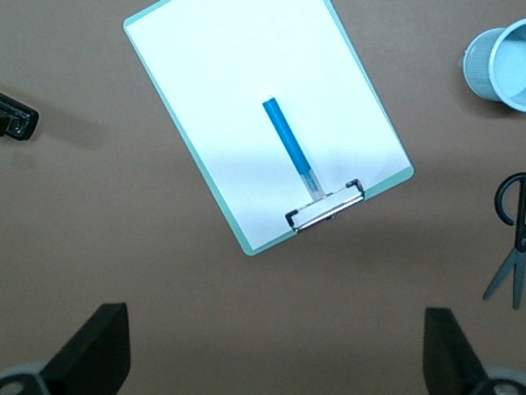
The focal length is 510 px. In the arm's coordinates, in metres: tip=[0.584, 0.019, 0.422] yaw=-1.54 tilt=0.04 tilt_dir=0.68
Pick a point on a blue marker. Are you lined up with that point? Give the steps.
Blue marker: pixel (301, 163)
Going straight down, the gripper lands at: (311, 159)
Error right in the image ≈ -0.010 m
Error up in the image ≈ -0.004 m
Image right, in the arm's axes = (cos(yaw), sin(yaw)) = (cos(-1.54), sin(-1.54)) = (0.031, -1.000)
Image up, in the arm's axes = (-sin(yaw), cos(yaw)) = (1.000, 0.031)
Move = error right × image right + error up × image up = -0.010 × (0.031, -1.000) + (-0.004) × (1.000, 0.031) = (-0.004, 0.010) m
Goal = tip + move = (0.584, 0.019) + (-0.004, 0.010) = (0.580, 0.029) m
Length of the move = √((-0.004)² + 0.010²) = 0.011 m
Lined up (within 0.02 m)? 0.011 < 0.02, so yes
